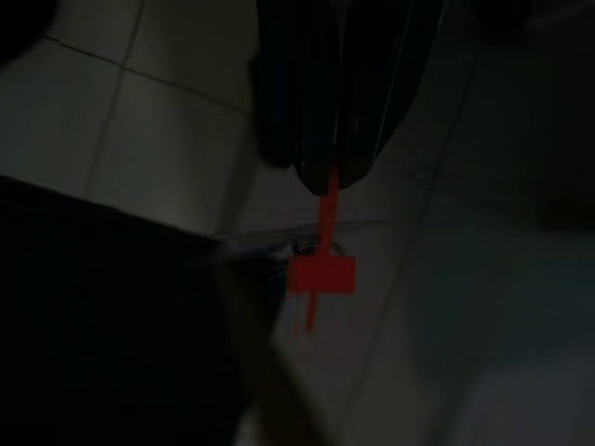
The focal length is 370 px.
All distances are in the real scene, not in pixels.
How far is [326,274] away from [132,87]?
0.667 meters

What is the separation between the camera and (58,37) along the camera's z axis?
0.618 m

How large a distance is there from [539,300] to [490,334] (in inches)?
5.67

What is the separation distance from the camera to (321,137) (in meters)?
0.081

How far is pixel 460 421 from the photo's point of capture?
86.6 centimetres

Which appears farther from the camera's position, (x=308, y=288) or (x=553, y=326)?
(x=553, y=326)

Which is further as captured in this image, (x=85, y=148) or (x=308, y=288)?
(x=85, y=148)

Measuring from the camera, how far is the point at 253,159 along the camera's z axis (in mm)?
688

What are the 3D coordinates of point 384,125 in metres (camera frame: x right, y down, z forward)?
(0.018, -0.022, 0.077)

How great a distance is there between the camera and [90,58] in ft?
2.061

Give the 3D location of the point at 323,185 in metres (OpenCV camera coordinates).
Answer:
(0.007, -0.012, 0.100)

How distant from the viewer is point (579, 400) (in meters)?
0.895

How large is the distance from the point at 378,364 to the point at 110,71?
78.1 centimetres

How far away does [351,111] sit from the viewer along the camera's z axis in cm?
7.4

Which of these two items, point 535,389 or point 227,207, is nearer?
point 227,207

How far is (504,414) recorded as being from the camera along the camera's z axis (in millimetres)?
878

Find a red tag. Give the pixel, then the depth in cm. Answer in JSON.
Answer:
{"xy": [320, 270], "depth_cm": 11.0}

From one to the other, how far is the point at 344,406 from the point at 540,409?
49.3cm
